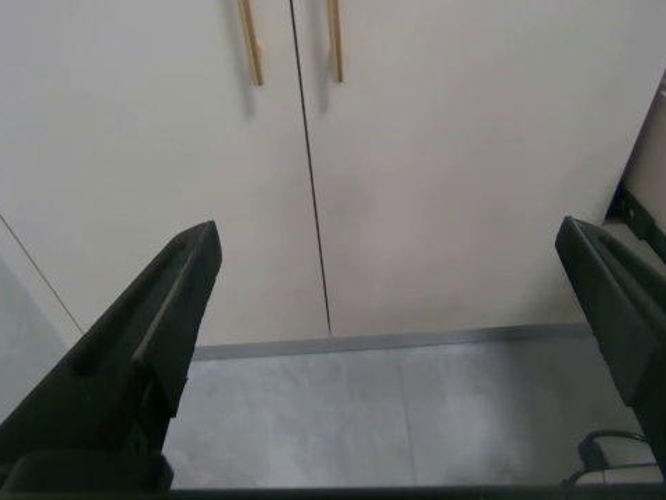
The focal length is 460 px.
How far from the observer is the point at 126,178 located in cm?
56.0

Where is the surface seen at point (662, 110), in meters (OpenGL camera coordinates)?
(0.403, 0.171, -0.519)

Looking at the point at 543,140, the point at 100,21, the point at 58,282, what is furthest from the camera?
the point at 58,282

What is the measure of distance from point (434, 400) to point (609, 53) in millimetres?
615

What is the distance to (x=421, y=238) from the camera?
2.120 ft

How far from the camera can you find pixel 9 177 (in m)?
0.55

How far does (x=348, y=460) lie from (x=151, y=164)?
556 millimetres

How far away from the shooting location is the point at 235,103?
1.644 feet

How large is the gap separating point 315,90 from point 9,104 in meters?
0.33

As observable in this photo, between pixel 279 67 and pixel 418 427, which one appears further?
pixel 418 427

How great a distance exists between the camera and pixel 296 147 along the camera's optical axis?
0.54 metres

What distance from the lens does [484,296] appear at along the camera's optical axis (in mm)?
741

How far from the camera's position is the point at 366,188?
1.919 ft

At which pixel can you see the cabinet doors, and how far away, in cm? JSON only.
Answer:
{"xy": [472, 139], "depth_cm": 54.0}

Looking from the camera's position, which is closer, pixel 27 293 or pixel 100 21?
pixel 100 21

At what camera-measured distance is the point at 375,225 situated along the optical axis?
0.63 metres

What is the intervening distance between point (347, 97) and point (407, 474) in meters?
0.59

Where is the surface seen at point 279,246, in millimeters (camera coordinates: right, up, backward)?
(-75, 5, -646)
